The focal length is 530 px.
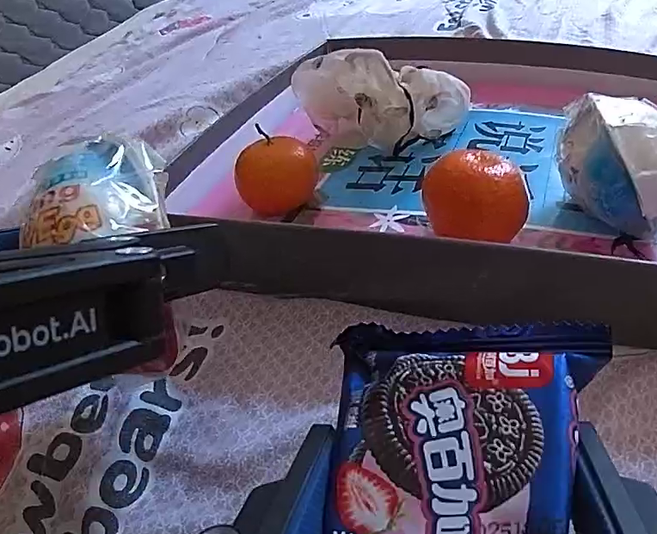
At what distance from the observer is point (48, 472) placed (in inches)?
6.23

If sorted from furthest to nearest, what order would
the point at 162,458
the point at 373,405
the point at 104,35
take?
the point at 104,35
the point at 162,458
the point at 373,405

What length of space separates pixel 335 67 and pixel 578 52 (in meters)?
0.17

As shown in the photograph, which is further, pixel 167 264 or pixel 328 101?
pixel 328 101

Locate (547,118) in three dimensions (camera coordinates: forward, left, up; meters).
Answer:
(0.280, -0.124, 0.089)

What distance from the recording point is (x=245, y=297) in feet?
0.68

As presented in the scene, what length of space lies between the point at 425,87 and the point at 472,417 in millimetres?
175

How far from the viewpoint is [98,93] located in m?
0.47

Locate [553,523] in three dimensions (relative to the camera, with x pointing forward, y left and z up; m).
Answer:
(0.082, -0.039, -0.047)

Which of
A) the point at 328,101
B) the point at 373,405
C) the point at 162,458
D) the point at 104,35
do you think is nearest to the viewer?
the point at 373,405

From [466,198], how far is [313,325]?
71 millimetres

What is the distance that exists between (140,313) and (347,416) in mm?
49

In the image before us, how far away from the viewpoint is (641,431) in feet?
0.41

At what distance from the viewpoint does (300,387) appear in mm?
166

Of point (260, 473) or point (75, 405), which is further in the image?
point (75, 405)

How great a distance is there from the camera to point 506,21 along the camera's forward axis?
0.43 metres

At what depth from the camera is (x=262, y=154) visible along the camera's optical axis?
0.24 m

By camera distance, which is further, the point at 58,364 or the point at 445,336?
the point at 445,336

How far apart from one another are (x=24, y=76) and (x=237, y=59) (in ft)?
1.55

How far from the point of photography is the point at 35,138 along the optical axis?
415 mm

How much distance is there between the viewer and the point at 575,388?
10.9cm

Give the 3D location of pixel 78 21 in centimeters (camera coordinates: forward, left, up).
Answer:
(75.7, 44.5, 40.7)
